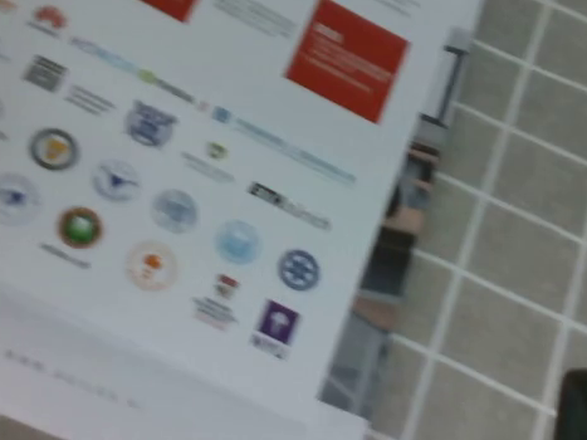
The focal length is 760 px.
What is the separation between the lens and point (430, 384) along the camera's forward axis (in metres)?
0.316

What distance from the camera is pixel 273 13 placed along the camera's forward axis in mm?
356

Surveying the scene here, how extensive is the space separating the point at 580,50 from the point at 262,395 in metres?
0.245

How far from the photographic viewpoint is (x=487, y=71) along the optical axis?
0.379 metres

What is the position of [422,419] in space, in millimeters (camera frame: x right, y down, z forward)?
(53, 81, 309)

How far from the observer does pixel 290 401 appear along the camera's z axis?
295 millimetres

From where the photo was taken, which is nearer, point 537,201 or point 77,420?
point 77,420

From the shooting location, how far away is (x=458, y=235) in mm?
343

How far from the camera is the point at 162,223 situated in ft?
1.013

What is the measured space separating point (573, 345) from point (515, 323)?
0.027 meters

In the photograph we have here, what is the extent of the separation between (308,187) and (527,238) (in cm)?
10.5

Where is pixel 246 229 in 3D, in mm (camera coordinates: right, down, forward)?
(-19, 4, 316)

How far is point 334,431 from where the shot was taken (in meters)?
0.296

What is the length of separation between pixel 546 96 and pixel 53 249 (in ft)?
0.805

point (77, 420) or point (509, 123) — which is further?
point (509, 123)

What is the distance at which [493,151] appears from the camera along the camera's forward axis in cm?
36.3

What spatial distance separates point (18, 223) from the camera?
294 mm

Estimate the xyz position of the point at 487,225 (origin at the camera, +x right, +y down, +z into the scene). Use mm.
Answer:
(89, 3, 348)

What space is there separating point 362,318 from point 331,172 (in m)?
0.066

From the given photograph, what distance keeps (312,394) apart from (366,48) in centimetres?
16.4
